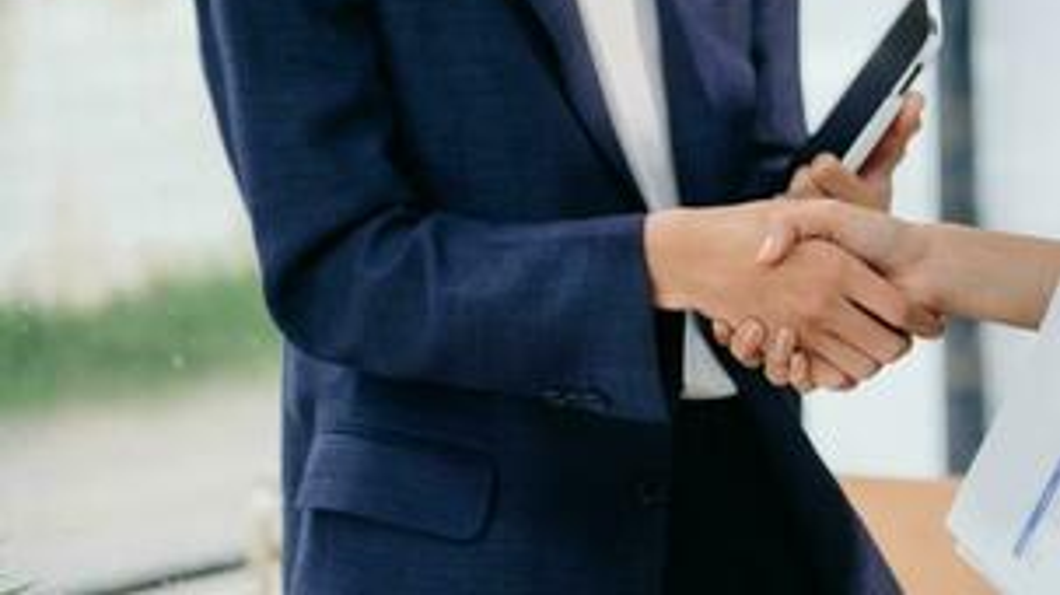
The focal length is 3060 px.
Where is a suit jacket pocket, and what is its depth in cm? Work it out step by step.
Pixel: (400, 484)
Opposite edges: (306, 467), (491, 498)
Size in pixels = √((491 − 306)² + (498 − 467)²) = 188 px
Real size ≈ 13.0 cm
Depth = focal length × real size ÷ size in pixels = 3060 × 13.0 ÷ 188 = 211.6 cm
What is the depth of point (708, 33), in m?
2.208
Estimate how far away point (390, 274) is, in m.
2.086
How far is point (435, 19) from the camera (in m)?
2.099
